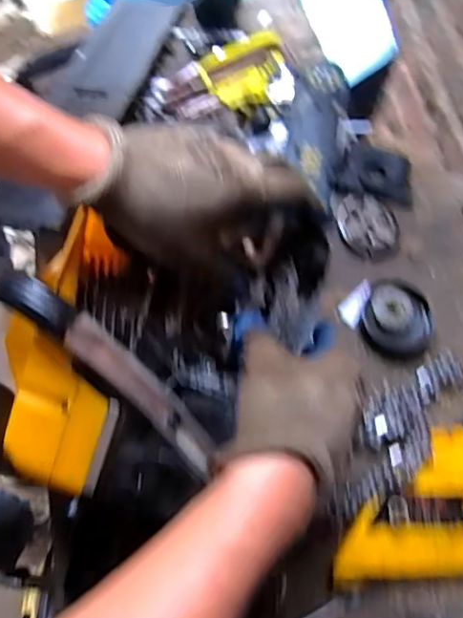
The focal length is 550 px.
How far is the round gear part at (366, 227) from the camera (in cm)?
59.8
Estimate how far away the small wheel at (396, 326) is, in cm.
54.6
